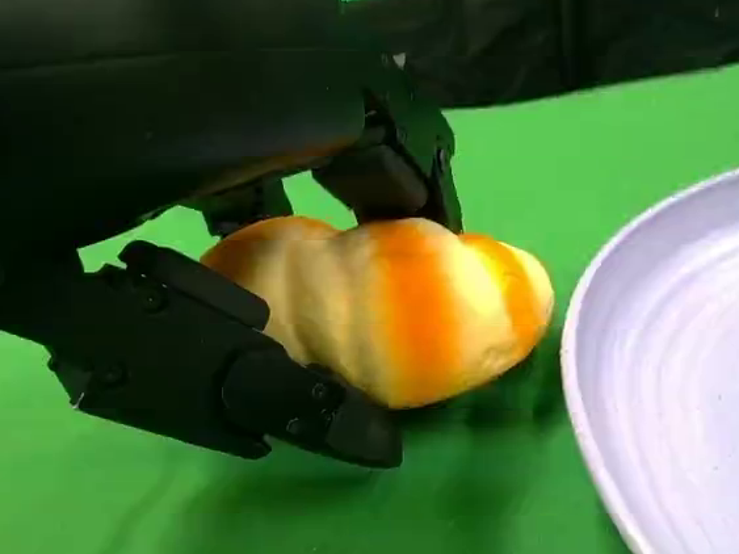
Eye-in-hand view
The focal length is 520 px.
Query: The bread seen at (395, 309) — depth?
1. 115 mm
2. 59 mm
Result: 1
Query: From the camera, how far is the spot at (461, 397)?
1. 147 mm
2. 72 mm
Result: 1
Query: Compare the depth of the spot at (569, 26) and the spot at (159, 129); which is closer to the camera?
1. the spot at (159, 129)
2. the spot at (569, 26)
Result: 1
Query: whether the spot at (282, 414) is farther from the viewer than the spot at (714, 302)
1. No
2. Yes
Result: 1
Query: From the spot at (569, 26), how far is the bread seen at (395, 309)?
1. 308 mm
2. 1300 mm
3. 2669 mm
4. 633 mm
Result: 4
Query: Judging from the image, how far is the spot at (159, 129) from the spot at (282, 414)?
1. 96 mm
2. 34 mm
3. 20 mm
4. 57 mm
Result: 4
Query: the depth at the spot at (473, 426)?
1. 23 mm
2. 41 mm
3. 75 mm
4. 137 mm
Result: 4
Query: Compute the depth of the spot at (622, 43) in camera coordinates.
1. 1067 mm
2. 3195 mm
3. 617 mm
4. 1847 mm
Result: 3
